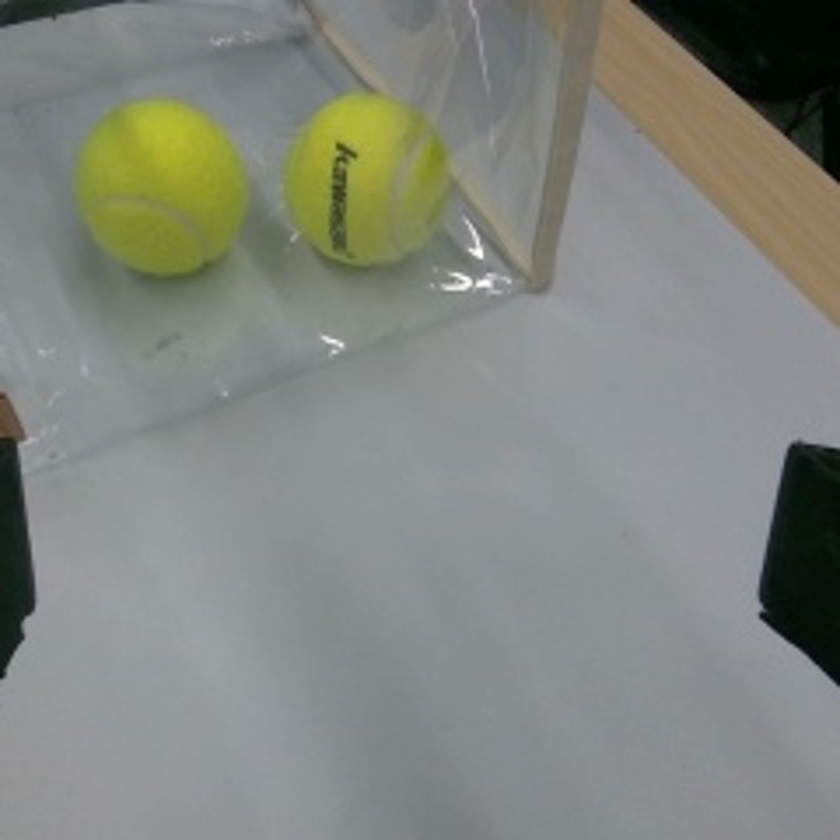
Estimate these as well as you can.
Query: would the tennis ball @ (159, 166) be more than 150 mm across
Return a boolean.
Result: False
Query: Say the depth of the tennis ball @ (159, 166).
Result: About 275 mm.
